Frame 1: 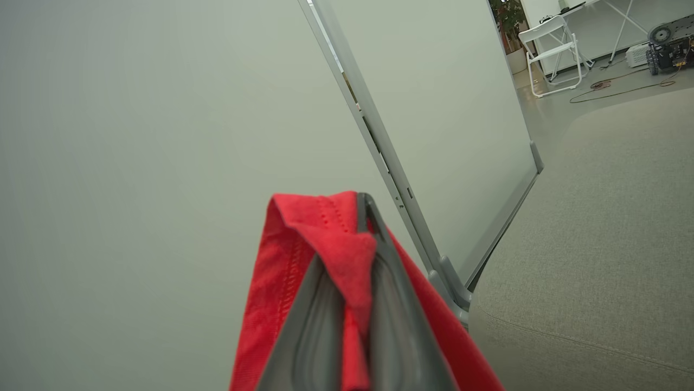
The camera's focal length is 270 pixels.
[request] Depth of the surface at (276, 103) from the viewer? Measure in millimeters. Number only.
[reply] 550
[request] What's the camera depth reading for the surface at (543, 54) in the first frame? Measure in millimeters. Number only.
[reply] 2927
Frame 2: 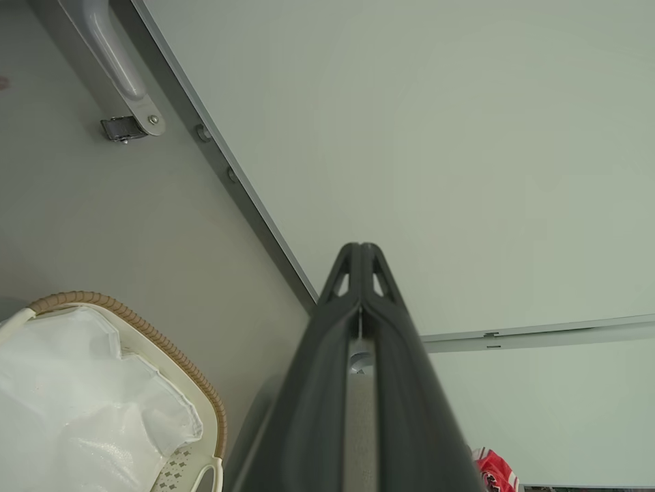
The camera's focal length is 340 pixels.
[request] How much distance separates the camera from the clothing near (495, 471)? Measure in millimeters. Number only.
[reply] 567
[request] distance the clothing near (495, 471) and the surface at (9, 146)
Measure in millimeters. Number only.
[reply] 886
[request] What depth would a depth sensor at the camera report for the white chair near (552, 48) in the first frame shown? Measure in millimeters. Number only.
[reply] 2901
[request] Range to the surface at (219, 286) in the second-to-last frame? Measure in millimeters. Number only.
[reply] 460
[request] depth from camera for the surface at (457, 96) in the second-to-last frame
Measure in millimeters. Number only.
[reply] 977
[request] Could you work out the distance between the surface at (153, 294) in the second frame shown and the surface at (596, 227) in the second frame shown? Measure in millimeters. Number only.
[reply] 800
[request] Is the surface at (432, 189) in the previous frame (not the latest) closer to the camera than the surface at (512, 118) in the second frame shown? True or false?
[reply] False.
